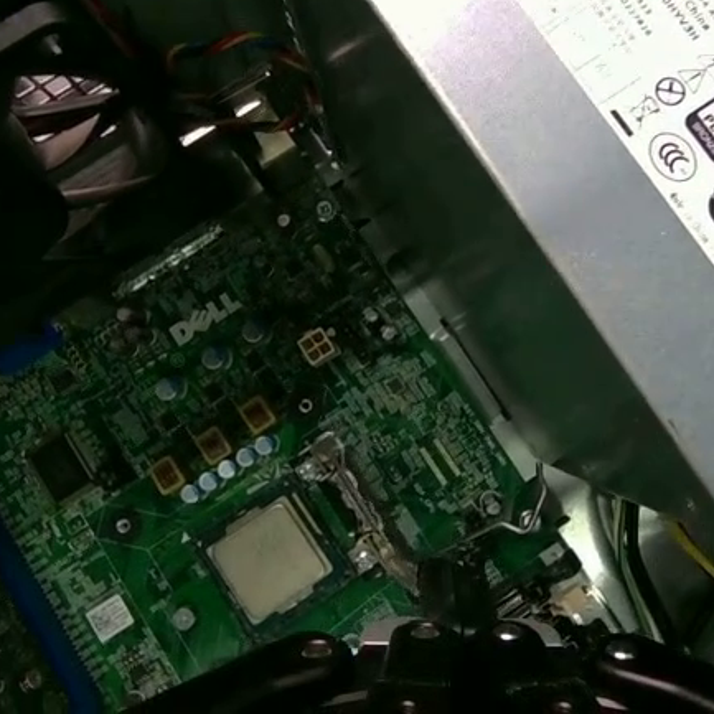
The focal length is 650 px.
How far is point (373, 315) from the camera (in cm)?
22.3
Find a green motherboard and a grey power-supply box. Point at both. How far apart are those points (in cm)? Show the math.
Green motherboard: at (233, 454), depth: about 22.7 cm
Grey power-supply box: at (643, 144), depth: about 9.5 cm
Gap across the image: about 11.9 cm
Depth gap = 22.7 - 9.5 = 13.2 cm
Straight-line distance = sqrt(gap across the image^2 + depth gap^2) = sqrt(11.9^2 + 13.2^2) = 17.8 cm
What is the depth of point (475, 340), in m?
0.217
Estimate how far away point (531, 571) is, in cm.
22.2
